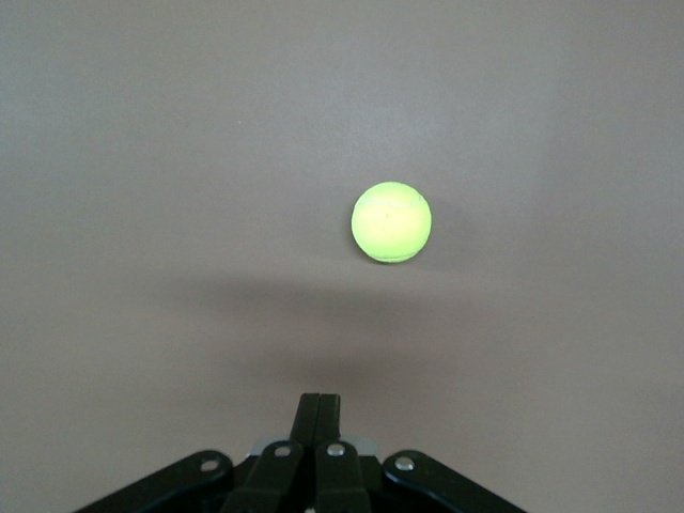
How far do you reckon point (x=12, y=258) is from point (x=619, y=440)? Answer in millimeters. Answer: 602 mm
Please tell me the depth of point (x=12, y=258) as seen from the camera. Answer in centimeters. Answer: 38.1 cm
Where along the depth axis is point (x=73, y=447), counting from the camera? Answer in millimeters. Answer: 405 mm
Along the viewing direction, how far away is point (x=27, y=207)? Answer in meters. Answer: 0.374 m
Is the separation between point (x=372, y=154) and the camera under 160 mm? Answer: nope
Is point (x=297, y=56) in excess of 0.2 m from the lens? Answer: yep
